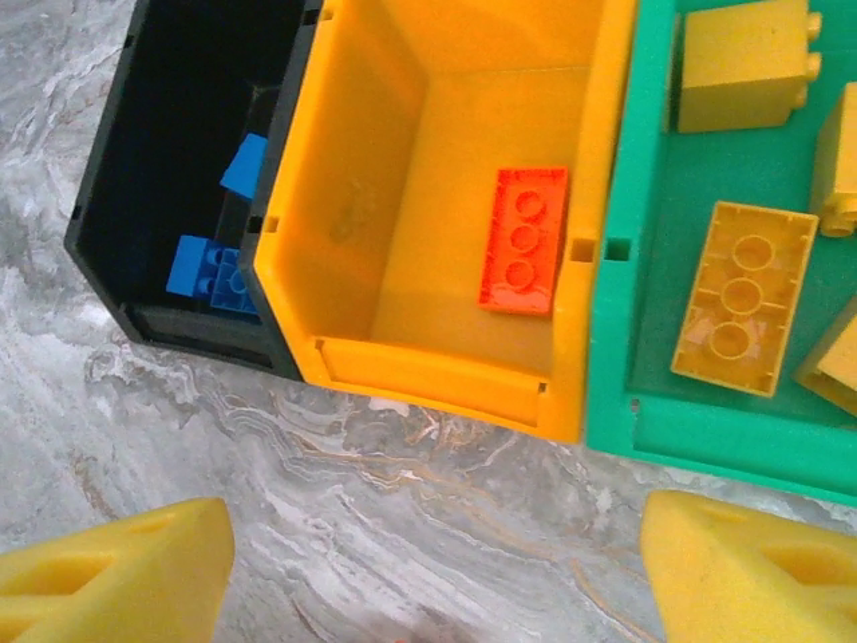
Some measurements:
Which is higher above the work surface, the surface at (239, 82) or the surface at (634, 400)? It's the surface at (634, 400).
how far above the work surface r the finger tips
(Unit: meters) The drop is 0.134 m.
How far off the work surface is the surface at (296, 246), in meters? Its height is 0.072 m.
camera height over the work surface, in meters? It's 0.226 m up.
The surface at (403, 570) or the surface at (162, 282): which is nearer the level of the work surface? It's the surface at (403, 570).
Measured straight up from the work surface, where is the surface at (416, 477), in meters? It's 0.000 m up.
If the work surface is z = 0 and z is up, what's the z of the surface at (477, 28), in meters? Its height is 0.037 m.
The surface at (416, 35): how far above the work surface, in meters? It's 0.038 m up.
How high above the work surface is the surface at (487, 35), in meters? Its height is 0.033 m.
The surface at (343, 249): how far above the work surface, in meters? Its height is 0.043 m.
